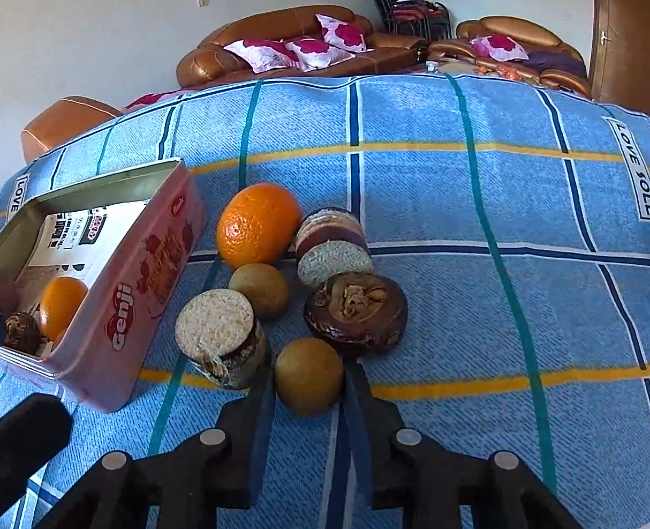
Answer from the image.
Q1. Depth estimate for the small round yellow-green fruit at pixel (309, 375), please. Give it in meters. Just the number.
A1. 0.106

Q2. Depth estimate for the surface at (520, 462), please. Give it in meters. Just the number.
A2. 0.060

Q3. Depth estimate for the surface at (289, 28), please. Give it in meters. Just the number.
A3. 2.176

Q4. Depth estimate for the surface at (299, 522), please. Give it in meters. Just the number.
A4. 0.087

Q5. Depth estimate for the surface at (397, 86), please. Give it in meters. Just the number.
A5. 0.215

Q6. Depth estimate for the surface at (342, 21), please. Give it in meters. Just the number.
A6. 2.453

